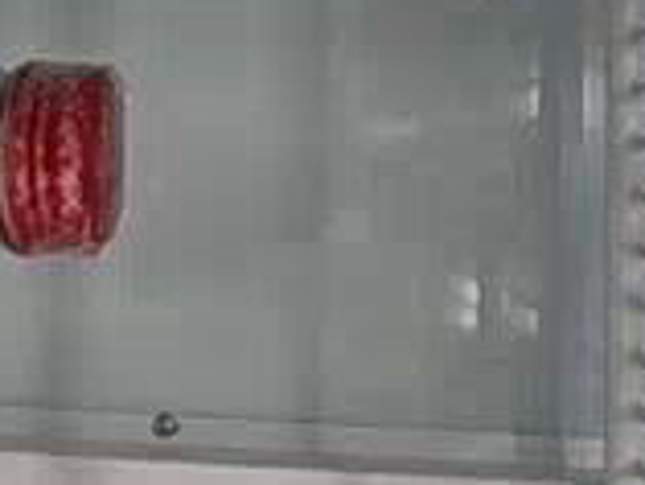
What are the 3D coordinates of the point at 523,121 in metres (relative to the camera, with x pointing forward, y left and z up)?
(0.322, -0.070, 0.043)

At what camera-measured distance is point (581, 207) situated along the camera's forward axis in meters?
0.326

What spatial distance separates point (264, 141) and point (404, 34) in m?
0.063

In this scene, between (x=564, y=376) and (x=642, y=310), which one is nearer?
(x=642, y=310)

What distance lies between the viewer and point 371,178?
1.060 feet

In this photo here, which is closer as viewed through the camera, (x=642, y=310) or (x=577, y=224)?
(x=642, y=310)

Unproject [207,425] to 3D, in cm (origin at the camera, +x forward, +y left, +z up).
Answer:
(33.0, 4.3, -6.6)

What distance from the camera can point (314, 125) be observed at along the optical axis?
320 millimetres

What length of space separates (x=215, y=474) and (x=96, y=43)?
0.519 ft

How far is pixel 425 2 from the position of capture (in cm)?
31.6

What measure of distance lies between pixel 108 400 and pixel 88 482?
0.030 m

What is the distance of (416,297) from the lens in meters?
0.328

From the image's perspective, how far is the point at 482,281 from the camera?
0.328m

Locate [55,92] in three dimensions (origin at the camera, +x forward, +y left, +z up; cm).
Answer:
(16.0, 5.0, 2.8)

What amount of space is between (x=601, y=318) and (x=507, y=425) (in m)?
0.050

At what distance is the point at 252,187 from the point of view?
0.322 meters

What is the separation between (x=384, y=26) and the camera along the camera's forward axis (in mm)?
317

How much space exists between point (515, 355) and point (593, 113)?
3.52 inches

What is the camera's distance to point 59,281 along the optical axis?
1.062 ft

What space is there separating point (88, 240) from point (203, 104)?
6.23 inches
